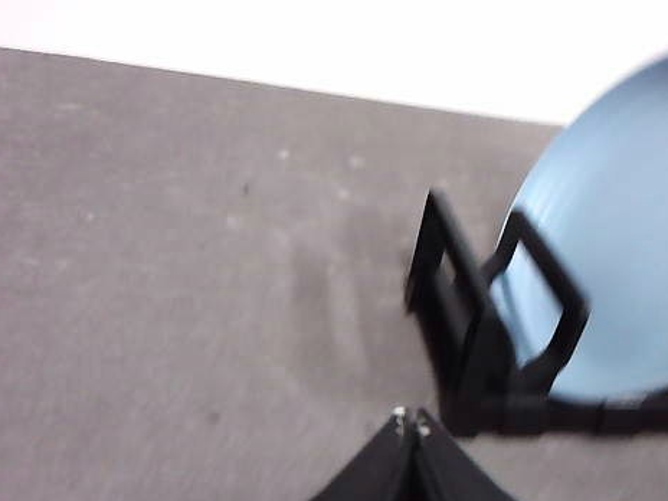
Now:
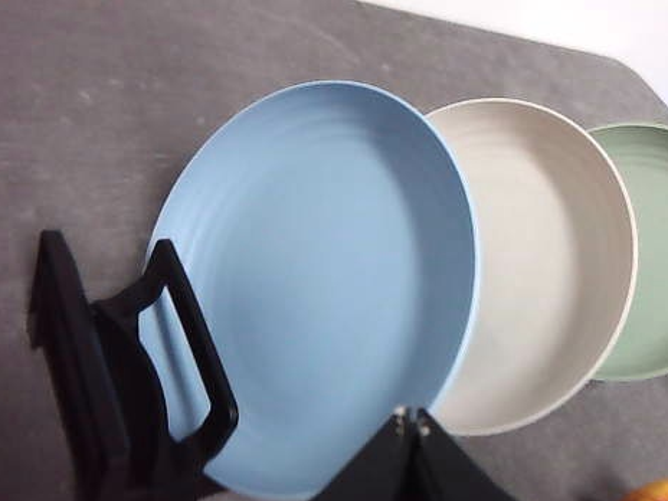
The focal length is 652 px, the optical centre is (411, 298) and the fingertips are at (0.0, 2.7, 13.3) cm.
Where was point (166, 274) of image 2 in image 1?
[520, 233]
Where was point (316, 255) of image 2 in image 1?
[655, 214]
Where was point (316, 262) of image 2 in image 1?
[655, 219]
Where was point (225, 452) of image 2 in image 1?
[572, 363]
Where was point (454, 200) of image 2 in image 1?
out of view
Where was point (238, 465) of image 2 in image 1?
[579, 391]
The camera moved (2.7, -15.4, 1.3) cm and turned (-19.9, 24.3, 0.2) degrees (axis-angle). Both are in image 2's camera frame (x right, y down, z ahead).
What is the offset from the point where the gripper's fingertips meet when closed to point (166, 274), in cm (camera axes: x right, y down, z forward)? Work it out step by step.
In image 1: (520, 233)
Lens distortion: small
With the camera's turn undone = (520, 233) rotated by (19.9, -24.3, -0.2) degrees = (231, -22)
Parallax in y = -22 - 274 = -296 px
Pixels from centre = -22 - 298 = -320 px
Depth = (focal length · move down - pixels from centre · move ahead) / parallax = (652 · (-15.4) - (-320) · 1.3) / (-296) = (-10040.8 - (-416)) / (-296) = -9624.8 / (-296) = 32.5 cm
Right of the camera = (x - centre x) · depth / focal length = (166 - 411) · 32.5 / 652 = -12.2 cm
Down from the camera = (y - centre y) · depth / focal length = (274 - 298) · 32.5 / 652 = -1.2 cm
From the fingertips = (right, down, depth) - fingertips = (-12.2, -1.2, 32.5) - (0.0, 2.7, 13.3) = (-12.2, -3.9, 19.2) cm
Would closing now pinch that exact spot? no
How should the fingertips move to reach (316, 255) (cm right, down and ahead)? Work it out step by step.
In image 1: (655, 214)
Lens distortion: small
With the camera's turn undone = (655, 214) rotated by (19.9, -24.3, -0.2) degrees = (375, -27)
Parallax in y = -27 - 255 = -282 px
Pixels from centre = -27 - 298 = -325 px
Depth = (focal length · move down - pixels from centre · move ahead) / parallax = (652 · (-15.4) - (-325) · 1.3) / (-282) = (-10040.8 - (-422.5)) / (-282) = -9618.3 / (-282) = 34.1 cm
Right of the camera = (x - centre x) · depth / focal length = (316 - 411) · 34.1 / 652 = -5.0 cm
Down from the camera = (y - centre y) · depth / focal length = (255 - 298) · 34.1 / 652 = -2.2 cm
From the fingertips = (right, down, depth) - fingertips = (-5.0, -2.2, 34.1) - (0.0, 2.7, 13.3) = (-5.0, -4.9, 20.8) cm
Would closing now pinch that exact spot? no
